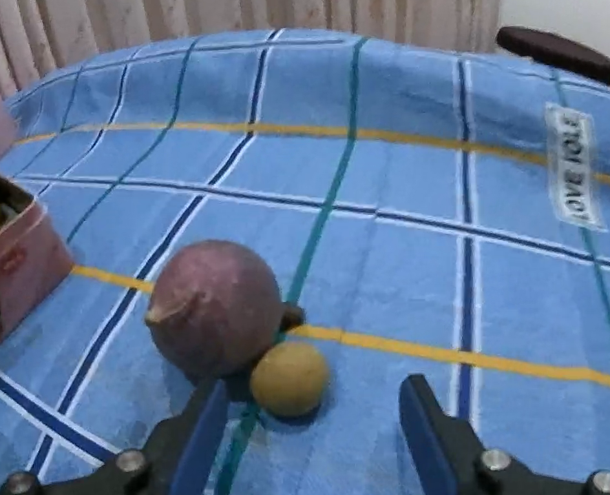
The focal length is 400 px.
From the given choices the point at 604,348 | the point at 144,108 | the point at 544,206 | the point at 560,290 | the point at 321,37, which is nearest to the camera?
the point at 604,348

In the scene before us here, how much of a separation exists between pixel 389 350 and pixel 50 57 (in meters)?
1.083

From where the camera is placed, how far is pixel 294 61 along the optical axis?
0.281m

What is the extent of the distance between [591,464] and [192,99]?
356mm

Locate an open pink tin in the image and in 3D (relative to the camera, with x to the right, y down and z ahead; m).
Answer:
(19,257), at (-0.148, 0.001, 0.166)

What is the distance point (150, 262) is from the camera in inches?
7.64

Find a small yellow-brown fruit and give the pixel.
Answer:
[288,379]

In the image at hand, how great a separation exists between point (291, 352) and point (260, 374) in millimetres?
13

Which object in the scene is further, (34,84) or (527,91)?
(34,84)

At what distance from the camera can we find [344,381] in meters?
0.138

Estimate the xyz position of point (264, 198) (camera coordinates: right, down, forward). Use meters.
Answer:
(-0.023, -0.028, 0.226)

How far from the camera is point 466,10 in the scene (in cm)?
169.9

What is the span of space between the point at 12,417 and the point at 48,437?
0.027 m

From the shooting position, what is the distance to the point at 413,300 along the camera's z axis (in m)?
0.163

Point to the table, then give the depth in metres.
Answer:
(452, 244), 0.187 metres

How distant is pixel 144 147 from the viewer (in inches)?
11.65

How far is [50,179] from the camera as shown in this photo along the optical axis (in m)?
0.288

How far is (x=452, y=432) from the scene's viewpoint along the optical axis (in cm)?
8.3

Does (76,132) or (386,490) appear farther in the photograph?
(76,132)

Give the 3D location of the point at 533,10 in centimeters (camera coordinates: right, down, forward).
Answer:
(131.2, -143.0, 172.4)

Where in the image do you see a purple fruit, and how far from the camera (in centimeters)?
(212,305), 11.9 centimeters
